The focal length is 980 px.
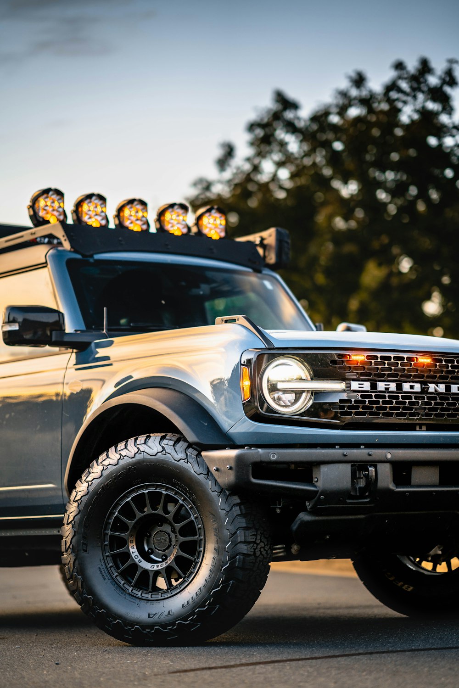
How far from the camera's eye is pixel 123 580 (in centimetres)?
468

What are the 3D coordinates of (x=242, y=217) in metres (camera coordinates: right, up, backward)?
(0.31, 3.04, -23.53)

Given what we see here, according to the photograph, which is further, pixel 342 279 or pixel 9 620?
pixel 342 279

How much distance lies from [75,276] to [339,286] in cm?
1538

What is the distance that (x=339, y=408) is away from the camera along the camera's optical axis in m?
4.51

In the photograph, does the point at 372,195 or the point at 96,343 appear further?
the point at 372,195

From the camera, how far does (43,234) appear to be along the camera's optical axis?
244 inches

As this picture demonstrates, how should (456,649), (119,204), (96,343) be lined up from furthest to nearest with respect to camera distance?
(119,204) → (96,343) → (456,649)

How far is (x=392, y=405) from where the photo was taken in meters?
4.64

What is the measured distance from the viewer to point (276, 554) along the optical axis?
483 cm

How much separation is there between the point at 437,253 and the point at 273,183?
21.0 feet

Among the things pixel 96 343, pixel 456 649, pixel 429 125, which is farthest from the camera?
pixel 429 125

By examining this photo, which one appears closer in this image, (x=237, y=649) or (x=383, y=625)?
(x=237, y=649)

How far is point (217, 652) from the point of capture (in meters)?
4.38

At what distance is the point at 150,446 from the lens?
4.64 m

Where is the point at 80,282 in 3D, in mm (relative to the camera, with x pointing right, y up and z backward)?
(-908, 374, -5949)

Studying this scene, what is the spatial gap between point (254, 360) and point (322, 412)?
1.30 ft

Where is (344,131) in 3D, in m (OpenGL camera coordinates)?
(2.48, 4.58, -21.09)

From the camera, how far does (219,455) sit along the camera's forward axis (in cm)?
437

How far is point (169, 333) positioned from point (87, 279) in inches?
49.7

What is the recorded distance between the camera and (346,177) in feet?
69.2

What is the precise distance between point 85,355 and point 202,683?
223 centimetres

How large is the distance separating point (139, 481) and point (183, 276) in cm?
209
